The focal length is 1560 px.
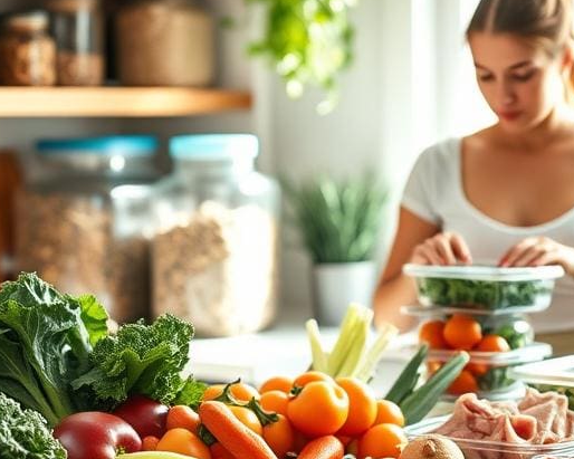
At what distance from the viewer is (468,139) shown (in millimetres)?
3109

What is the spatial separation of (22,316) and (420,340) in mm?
710

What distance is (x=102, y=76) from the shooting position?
4050mm

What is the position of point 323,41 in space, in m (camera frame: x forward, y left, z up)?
(4.09, -0.10, 0.49)

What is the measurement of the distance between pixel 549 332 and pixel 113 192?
4.33 feet

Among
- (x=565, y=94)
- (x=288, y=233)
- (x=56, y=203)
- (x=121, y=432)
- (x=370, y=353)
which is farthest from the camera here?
(x=288, y=233)

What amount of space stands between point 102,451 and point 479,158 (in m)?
1.52

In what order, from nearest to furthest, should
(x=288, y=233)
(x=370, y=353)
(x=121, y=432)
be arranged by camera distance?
(x=121, y=432), (x=370, y=353), (x=288, y=233)

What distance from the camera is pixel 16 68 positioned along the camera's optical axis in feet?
12.2

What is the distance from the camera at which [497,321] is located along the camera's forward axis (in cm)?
228

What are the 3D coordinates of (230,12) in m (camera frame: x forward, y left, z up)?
(4.25, 0.15, 0.59)

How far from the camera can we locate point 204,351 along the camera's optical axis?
142 inches

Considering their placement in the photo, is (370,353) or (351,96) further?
(351,96)

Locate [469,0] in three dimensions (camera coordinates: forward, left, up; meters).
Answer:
(4.19, -0.49, 0.61)

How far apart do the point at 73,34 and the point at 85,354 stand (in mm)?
2152

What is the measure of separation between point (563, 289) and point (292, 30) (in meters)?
1.39

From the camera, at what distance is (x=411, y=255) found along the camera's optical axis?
308cm

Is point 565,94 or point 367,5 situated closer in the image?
point 565,94

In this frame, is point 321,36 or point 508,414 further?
point 321,36

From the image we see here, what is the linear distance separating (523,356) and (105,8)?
235 cm

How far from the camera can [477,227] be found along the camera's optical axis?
2951 millimetres

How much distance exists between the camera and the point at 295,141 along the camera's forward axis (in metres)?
4.38

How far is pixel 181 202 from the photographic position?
3.87 meters
